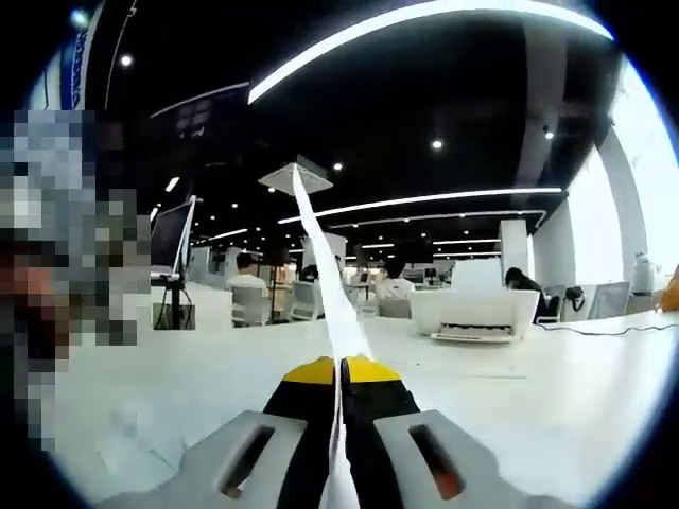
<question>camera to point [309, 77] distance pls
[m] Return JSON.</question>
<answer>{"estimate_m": 1.74}</answer>
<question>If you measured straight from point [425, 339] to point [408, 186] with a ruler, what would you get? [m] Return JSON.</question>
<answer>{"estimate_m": 3.79}</answer>
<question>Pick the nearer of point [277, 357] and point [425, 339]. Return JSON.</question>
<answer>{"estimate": "point [277, 357]"}</answer>
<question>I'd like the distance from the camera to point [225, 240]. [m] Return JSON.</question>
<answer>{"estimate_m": 4.99}</answer>
